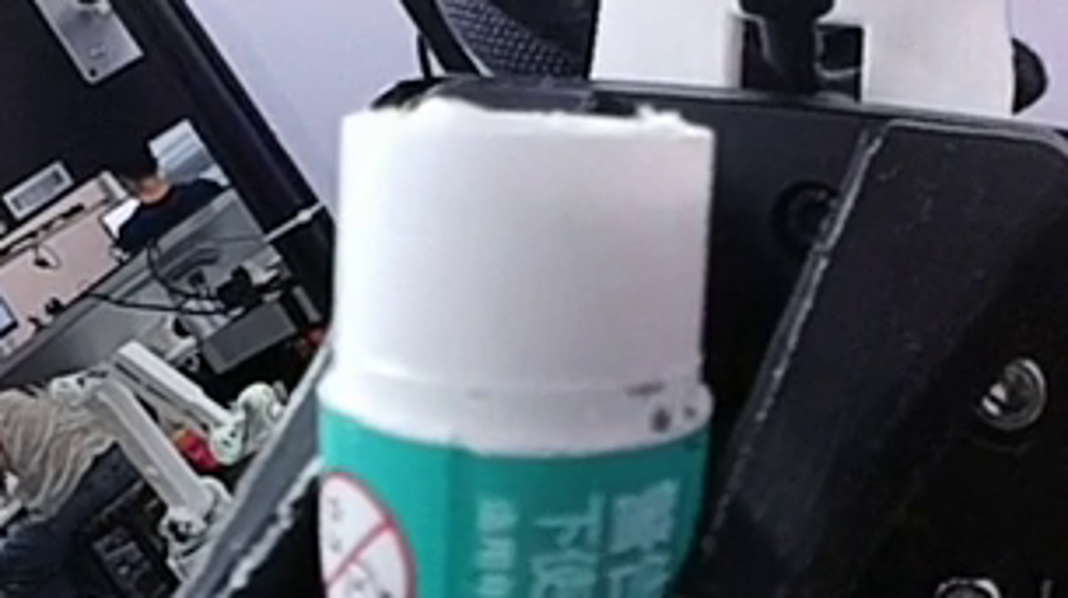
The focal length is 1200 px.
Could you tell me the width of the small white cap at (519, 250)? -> 14 mm
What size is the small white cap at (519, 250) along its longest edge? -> 20 mm
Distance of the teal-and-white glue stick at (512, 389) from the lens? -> 63 mm
